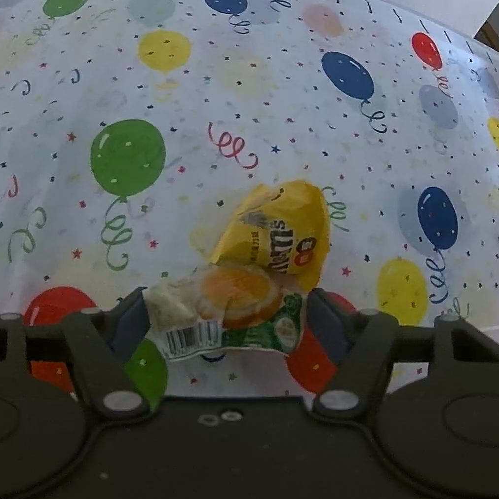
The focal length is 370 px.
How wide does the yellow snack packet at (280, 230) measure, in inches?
roughly 1.8 inches

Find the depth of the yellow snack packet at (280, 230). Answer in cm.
roughly 16.0 centimeters

